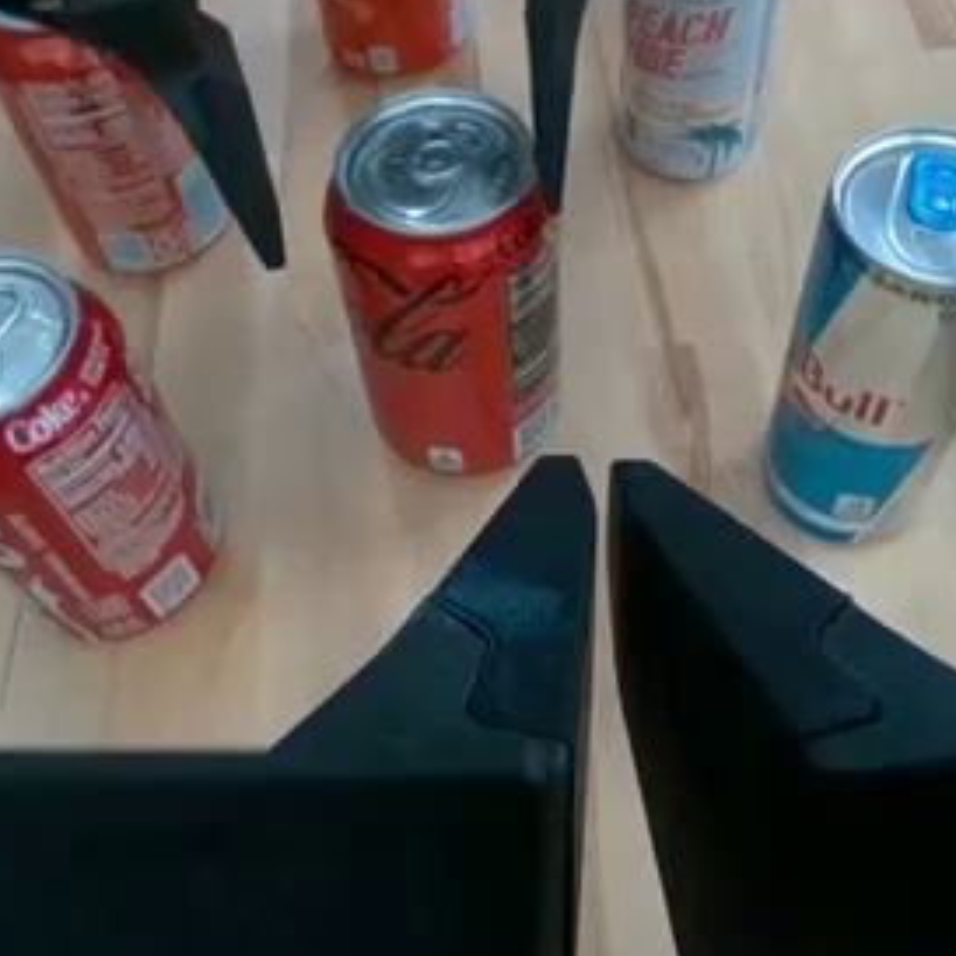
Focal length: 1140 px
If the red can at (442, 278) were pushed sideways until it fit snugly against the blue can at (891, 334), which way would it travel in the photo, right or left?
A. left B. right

B. right

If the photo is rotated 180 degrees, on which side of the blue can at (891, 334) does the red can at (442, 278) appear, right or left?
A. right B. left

A. right

